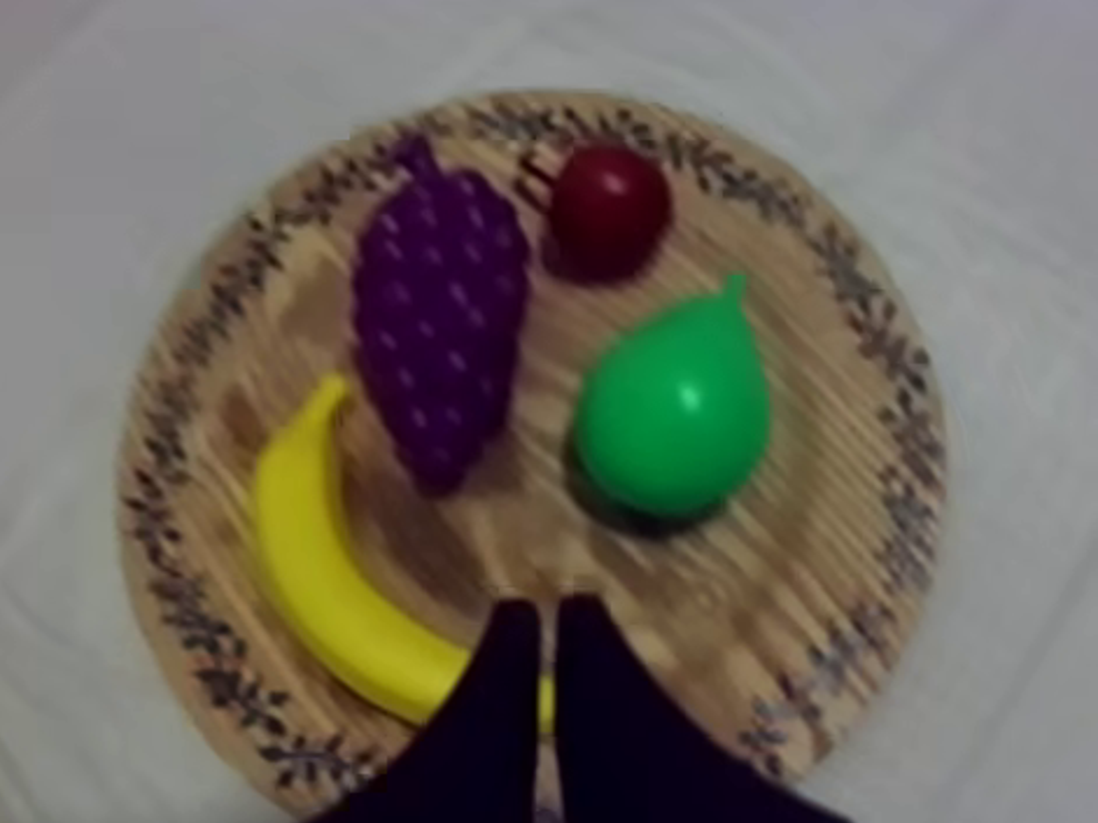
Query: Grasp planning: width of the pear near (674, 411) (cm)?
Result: 7 cm
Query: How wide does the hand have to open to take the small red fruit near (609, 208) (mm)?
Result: 48 mm
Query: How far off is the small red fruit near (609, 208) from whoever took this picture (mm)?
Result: 335 mm
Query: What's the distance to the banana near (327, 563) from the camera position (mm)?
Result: 301 mm
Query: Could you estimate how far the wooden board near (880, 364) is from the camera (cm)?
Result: 34 cm
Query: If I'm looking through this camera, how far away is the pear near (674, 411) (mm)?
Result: 288 mm
